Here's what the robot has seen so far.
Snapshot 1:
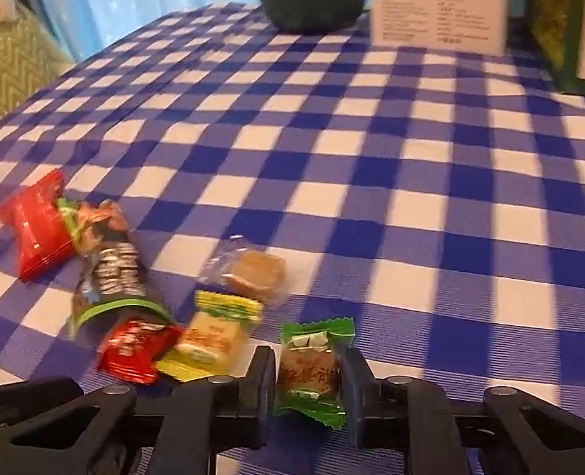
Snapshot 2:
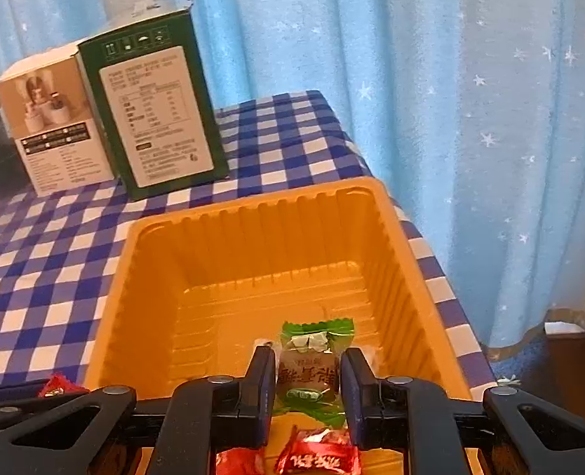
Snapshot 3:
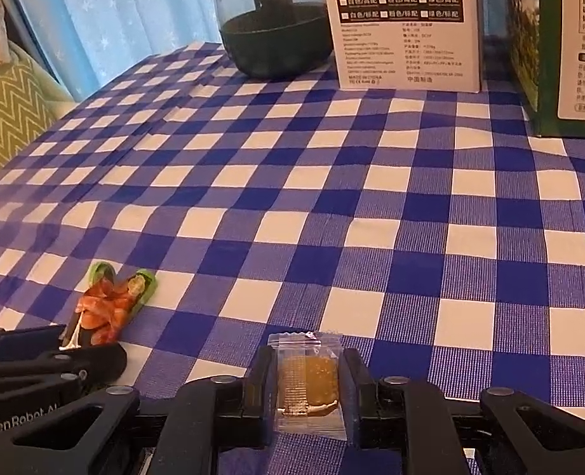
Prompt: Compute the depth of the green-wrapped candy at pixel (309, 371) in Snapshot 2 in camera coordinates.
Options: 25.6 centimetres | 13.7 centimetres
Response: 13.7 centimetres

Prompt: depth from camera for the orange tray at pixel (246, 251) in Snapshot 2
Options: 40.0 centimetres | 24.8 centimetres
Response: 40.0 centimetres

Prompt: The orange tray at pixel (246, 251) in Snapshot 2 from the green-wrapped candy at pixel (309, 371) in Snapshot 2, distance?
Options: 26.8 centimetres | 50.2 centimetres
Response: 26.8 centimetres

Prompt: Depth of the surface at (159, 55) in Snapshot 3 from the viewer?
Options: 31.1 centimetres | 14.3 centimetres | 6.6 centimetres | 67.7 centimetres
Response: 67.7 centimetres

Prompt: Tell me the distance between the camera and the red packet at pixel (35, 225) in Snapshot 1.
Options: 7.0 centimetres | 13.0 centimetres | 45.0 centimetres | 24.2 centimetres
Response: 24.2 centimetres

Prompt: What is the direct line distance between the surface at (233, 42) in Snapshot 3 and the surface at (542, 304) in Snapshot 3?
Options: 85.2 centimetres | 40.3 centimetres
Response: 40.3 centimetres

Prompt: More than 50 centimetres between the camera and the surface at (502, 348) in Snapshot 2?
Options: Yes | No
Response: Yes

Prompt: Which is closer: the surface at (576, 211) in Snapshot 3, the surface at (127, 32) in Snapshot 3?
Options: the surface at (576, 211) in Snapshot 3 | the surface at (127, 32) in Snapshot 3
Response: the surface at (576, 211) in Snapshot 3

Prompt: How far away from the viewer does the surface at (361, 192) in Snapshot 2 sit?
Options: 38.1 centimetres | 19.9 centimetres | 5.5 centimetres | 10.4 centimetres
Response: 38.1 centimetres

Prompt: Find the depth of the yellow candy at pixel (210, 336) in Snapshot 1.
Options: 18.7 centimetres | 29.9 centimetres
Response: 18.7 centimetres

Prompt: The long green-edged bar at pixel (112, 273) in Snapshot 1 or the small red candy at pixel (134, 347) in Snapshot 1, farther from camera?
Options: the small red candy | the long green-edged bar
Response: the long green-edged bar

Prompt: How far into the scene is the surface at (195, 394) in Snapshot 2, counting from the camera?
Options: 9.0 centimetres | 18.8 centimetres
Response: 9.0 centimetres

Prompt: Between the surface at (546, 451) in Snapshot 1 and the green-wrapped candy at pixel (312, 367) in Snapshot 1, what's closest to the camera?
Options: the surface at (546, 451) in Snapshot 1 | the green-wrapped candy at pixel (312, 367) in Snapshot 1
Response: the surface at (546, 451) in Snapshot 1

